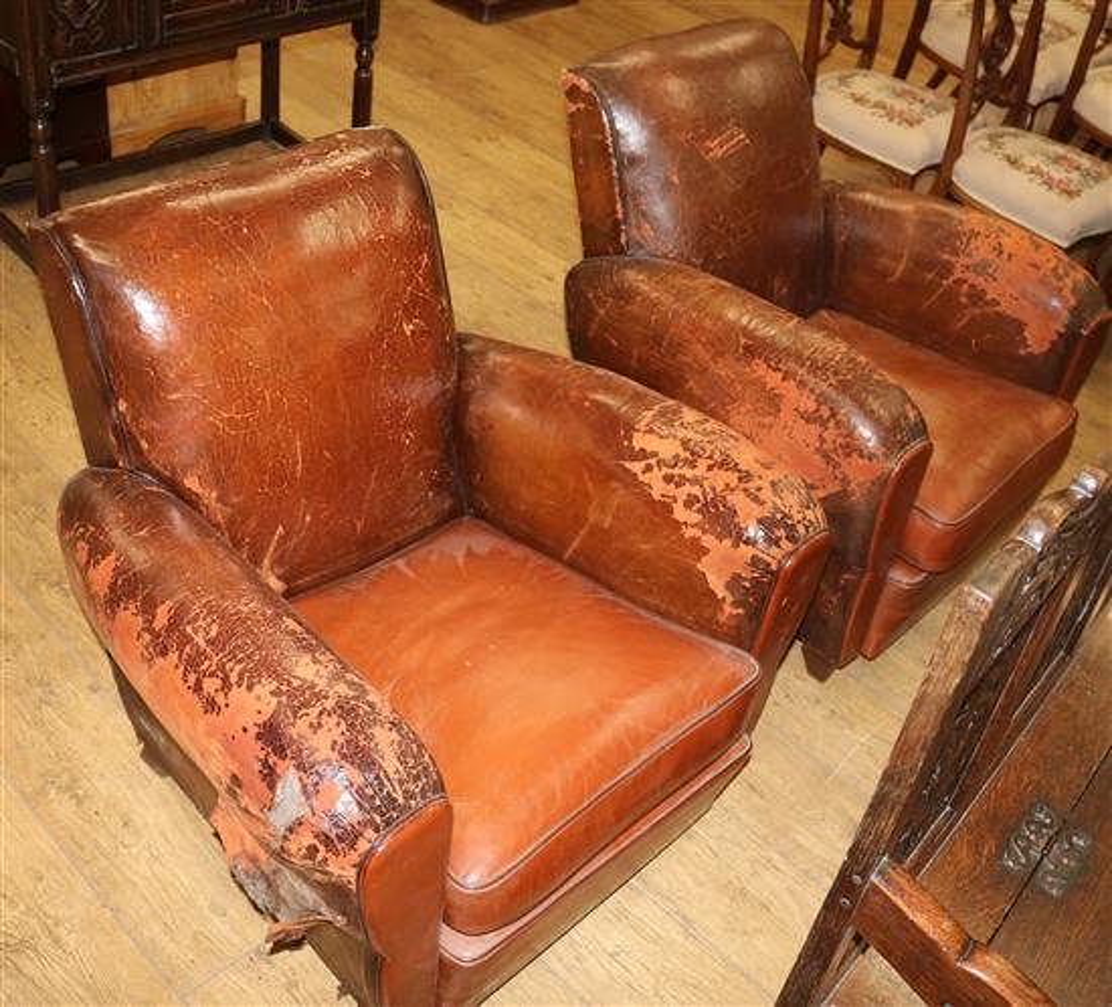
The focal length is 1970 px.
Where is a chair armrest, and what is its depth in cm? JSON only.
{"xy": [769, 407], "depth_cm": 264.3}
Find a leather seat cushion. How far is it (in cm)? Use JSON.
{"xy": [532, 704], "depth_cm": 226.5}
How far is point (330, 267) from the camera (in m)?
2.35
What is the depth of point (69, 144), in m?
3.93
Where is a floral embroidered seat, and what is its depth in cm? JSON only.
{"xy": [884, 118], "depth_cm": 387.2}
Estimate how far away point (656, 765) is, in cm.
228.0
